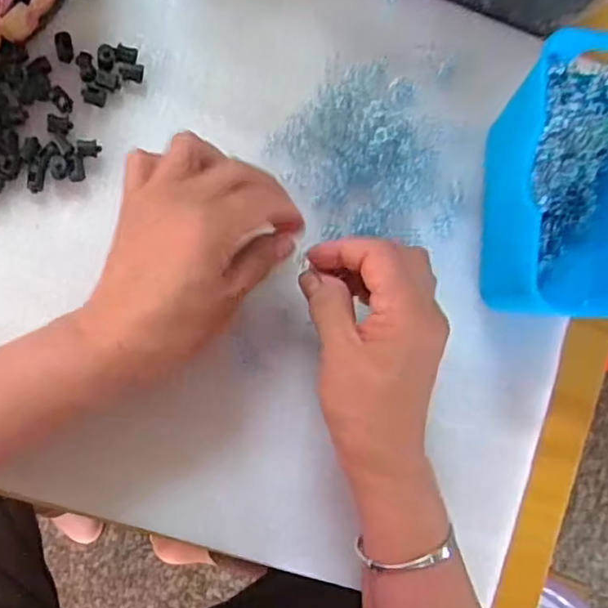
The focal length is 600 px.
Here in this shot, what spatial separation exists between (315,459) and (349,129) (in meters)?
0.202

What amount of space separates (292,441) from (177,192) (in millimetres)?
165

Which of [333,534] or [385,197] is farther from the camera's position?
[385,197]

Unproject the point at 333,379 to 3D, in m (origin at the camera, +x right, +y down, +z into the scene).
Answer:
(0.013, 0.043, 0.332)

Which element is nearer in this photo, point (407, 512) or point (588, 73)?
point (407, 512)

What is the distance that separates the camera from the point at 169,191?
1.053 feet

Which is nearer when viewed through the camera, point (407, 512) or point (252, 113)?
point (407, 512)

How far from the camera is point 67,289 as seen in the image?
34.7cm

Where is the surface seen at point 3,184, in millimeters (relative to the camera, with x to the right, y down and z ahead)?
(-176, -69, 344)

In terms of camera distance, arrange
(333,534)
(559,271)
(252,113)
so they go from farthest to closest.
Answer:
(559,271) > (252,113) > (333,534)

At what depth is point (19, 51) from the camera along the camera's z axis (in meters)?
0.357

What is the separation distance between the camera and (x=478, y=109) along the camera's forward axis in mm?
455

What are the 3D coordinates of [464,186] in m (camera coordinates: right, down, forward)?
(0.093, -0.066, 0.435)

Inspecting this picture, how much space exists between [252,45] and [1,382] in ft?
0.874

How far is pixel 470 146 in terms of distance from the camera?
44.3cm

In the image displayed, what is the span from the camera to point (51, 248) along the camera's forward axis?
348 mm

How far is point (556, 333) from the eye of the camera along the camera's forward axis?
17.05 inches

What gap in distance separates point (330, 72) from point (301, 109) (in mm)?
30

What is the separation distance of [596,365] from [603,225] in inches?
3.57

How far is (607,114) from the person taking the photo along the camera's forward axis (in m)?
0.431

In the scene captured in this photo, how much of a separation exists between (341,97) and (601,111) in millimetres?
148

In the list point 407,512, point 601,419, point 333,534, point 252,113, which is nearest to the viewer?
point 407,512

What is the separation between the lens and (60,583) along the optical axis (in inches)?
28.94
